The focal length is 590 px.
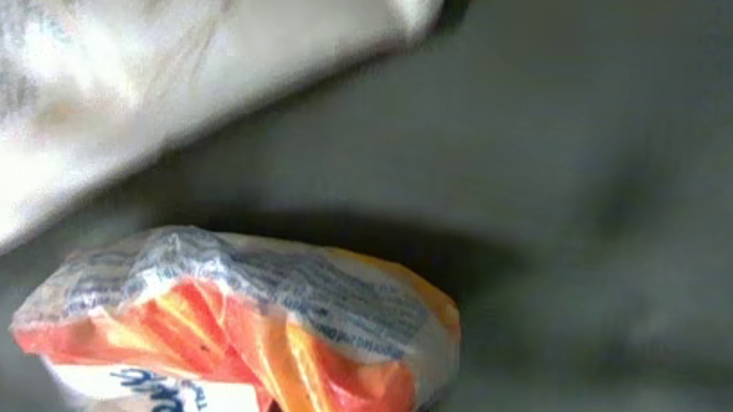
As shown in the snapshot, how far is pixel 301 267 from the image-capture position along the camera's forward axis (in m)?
0.085

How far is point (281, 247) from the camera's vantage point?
0.092 metres

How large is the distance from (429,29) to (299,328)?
0.157 feet

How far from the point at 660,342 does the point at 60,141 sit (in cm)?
9.9

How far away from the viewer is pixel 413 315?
0.082 metres

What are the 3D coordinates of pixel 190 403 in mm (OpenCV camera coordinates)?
(-29, 33, 95)

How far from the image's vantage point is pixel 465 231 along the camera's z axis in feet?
0.314

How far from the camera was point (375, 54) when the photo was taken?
0.091 m

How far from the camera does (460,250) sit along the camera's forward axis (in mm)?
97

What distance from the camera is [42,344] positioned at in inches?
3.71

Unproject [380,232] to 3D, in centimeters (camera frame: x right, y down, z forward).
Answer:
(0.2, 0.5, 9.9)

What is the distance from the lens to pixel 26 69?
0.079 m

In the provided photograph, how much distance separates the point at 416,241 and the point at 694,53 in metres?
0.049

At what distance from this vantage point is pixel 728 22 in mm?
80

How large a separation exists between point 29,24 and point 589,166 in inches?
3.19

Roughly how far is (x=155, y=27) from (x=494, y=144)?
52mm

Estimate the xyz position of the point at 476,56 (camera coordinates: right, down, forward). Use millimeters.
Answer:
(16, -22, 88)
